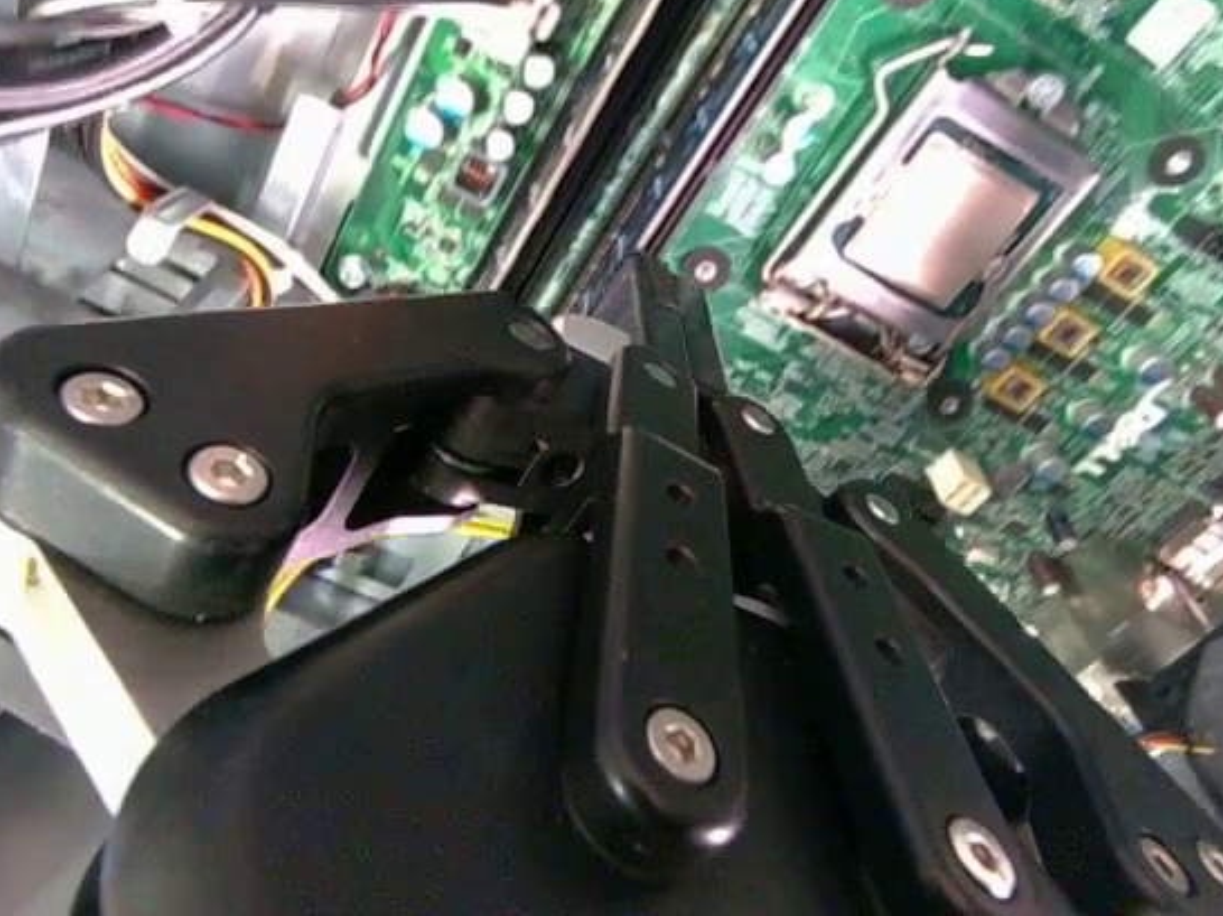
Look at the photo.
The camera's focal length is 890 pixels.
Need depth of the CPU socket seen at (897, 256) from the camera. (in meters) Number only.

0.204

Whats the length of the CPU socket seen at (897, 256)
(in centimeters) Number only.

6.6

